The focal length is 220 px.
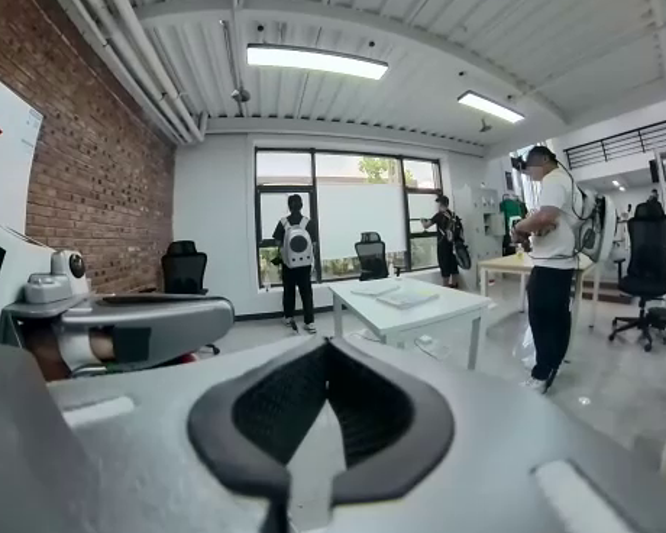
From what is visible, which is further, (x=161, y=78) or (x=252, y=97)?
(x=252, y=97)

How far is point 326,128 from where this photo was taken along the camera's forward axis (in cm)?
281.7

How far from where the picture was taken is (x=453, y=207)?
12.065 feet

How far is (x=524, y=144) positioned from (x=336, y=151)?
3623mm

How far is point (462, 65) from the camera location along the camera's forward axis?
1.365 m

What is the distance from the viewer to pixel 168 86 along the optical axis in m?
1.223

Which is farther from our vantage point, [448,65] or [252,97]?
[252,97]

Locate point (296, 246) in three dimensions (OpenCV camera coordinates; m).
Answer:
(-0.414, -0.214, 2.414)

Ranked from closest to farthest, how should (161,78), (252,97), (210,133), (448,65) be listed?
(161,78) → (448,65) → (252,97) → (210,133)

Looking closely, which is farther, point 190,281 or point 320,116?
point 320,116

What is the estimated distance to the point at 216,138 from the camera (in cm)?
257.2

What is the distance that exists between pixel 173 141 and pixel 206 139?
0.478 m

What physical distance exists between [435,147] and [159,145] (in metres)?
4.333

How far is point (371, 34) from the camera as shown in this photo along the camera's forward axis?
3.624 ft

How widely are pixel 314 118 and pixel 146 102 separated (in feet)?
7.153

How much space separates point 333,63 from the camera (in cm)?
128.5

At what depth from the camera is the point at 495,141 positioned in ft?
11.280

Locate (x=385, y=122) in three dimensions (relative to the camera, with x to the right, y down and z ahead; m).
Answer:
(0.853, -2.243, 2.917)

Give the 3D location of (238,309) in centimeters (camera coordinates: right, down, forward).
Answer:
(-131.5, 62.2, 292.9)

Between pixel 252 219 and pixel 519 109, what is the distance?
4349 mm

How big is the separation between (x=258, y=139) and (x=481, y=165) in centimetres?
452.4

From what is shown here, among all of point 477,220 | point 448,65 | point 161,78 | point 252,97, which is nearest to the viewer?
point 161,78

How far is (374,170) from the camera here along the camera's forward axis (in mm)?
3556
